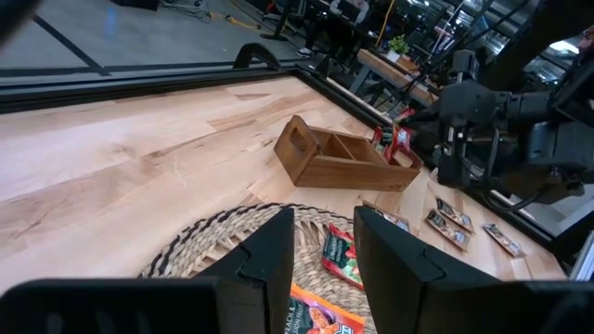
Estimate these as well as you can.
Question: Tell me how far into the scene the spot at pixel (x=277, y=38) sits, measured from the camera. [centimetres]
Answer: 480.9

Question: The spot at pixel (x=177, y=252) to the spot at pixel (x=213, y=141), how far in centimetres?
Answer: 17.8

Question: Can you tell how much farther the camera is from the spot at pixel (x=213, y=141) than from the spot at pixel (x=166, y=249) in centimetres?
Answer: 14.7

Question: Tell me the distance from the camera to the spot at pixel (x=510, y=213). [centimetres]
Answer: 69.1

